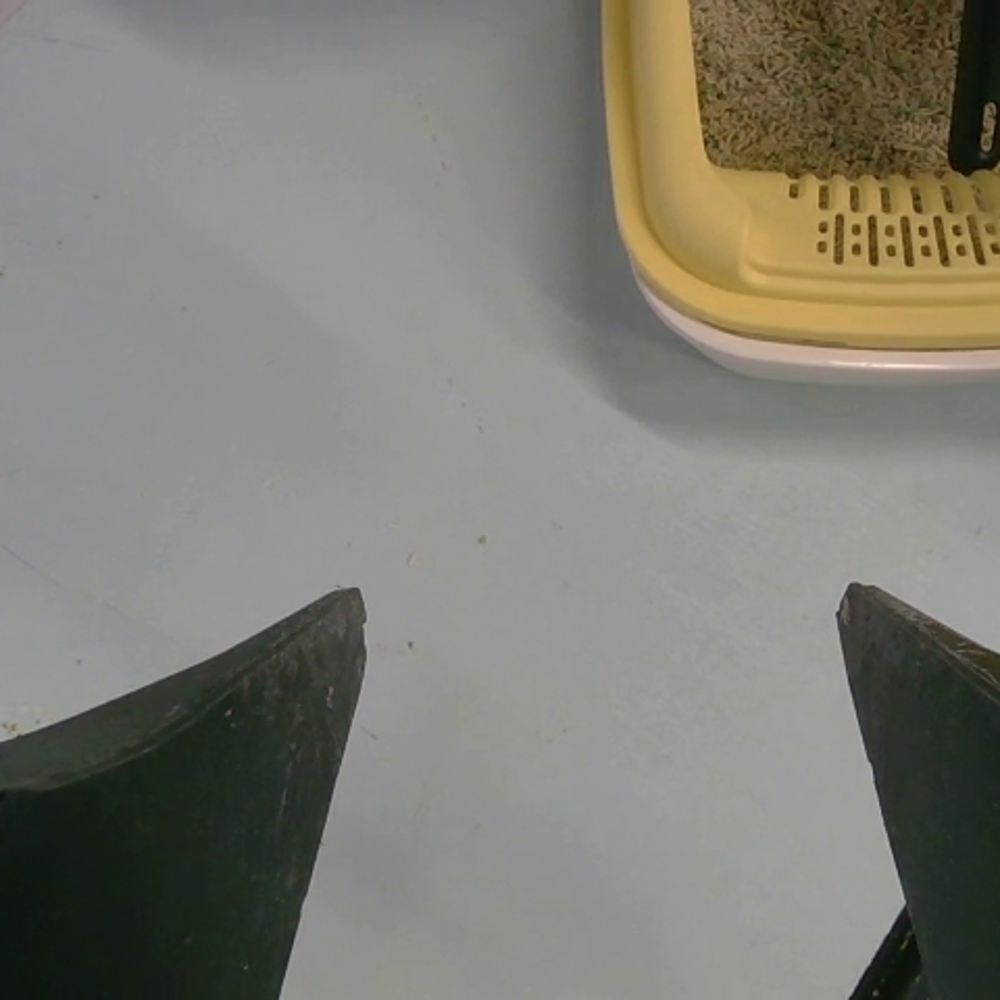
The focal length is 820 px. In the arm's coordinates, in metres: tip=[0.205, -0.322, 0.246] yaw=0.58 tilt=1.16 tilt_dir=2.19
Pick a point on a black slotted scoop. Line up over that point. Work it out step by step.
Black slotted scoop: pixel (988, 42)
Spot straight below the gripper: (655, 683)
Error right in the picture ≈ 0.136 m
Error up in the picture ≈ 0.228 m
Picture right, in the arm's axes = (cos(yaw), sin(yaw)) = (cos(0.58), sin(0.58)) = (0.836, 0.548)
Picture up, in the arm's axes = (-sin(yaw), cos(yaw)) = (-0.548, 0.836)
Move = error right * picture right + error up * picture up = 0.136 * (0.836, 0.548) + 0.228 * (-0.548, 0.836) = (-0.011, 0.265) m
Target = tip + move = (0.205, -0.322) + (-0.011, 0.265) = (0.194, -0.057) m
Length of the move = sqrt((-0.011)^2 + 0.265^2) = 0.265 m
Lined up already (within 0.02 m)? 0.265 >= 0.02, so no
